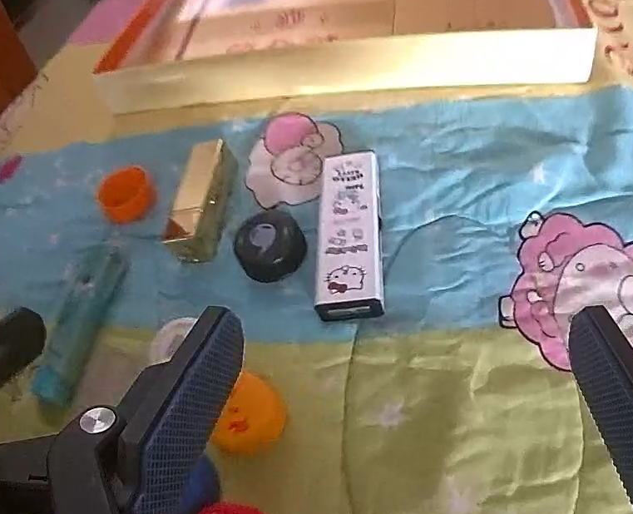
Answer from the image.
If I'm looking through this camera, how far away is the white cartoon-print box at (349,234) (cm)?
20.4
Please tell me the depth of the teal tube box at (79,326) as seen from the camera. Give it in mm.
218
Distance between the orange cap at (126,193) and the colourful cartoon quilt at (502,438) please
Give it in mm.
211
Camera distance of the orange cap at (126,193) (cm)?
25.8
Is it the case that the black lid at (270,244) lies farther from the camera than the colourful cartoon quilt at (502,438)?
yes
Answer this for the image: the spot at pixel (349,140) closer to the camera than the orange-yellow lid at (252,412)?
no
